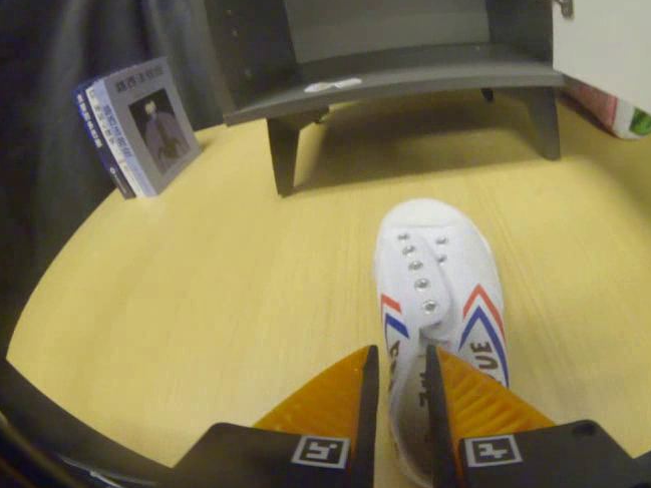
point (247, 112) or point (317, 70) in front - Point (247, 112)
viewer distance to point (644, 340) - 0.137 m
depth to point (230, 192) - 0.450 m
extra depth of point (610, 102) over point (635, 101) - 0.141 m
distance camera to point (290, 347) - 0.244 m
